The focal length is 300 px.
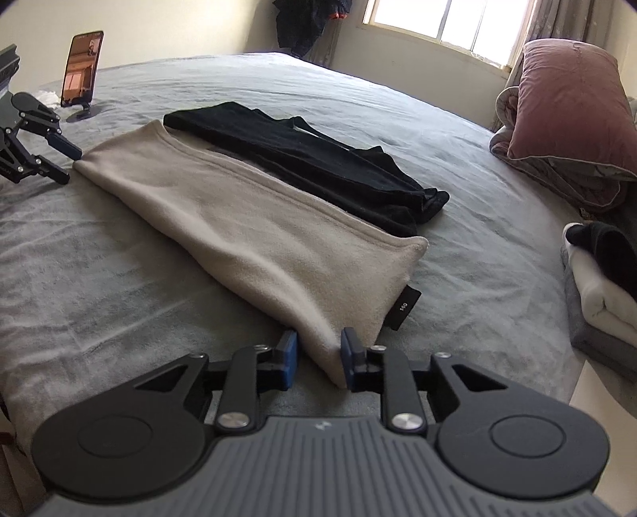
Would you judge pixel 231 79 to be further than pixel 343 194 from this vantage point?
Yes

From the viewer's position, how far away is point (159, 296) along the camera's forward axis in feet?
0.532

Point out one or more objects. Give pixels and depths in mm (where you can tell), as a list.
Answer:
- beige garment (247, 222): 220 mm
- window (445, 20)
- stand (81, 115)

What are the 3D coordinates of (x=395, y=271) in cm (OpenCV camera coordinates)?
(5.2, 0.5, 20.1)

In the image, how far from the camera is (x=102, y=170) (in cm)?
23.8

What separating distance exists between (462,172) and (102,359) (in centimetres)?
56.4

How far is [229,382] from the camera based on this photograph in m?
0.073

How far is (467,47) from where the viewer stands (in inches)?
69.60

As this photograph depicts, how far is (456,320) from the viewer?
0.659 ft

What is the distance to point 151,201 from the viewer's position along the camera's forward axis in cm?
20.6

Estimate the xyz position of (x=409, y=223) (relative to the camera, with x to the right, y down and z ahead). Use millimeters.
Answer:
(80, -37, 257)

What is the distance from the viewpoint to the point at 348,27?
2053mm

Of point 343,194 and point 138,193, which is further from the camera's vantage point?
point 343,194

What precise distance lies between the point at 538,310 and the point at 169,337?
0.317 meters

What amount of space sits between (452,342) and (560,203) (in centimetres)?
68.1

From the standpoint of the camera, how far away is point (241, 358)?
88 millimetres

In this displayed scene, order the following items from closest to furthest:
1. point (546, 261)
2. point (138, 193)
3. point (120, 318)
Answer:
point (120, 318), point (138, 193), point (546, 261)

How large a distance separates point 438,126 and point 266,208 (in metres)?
0.803
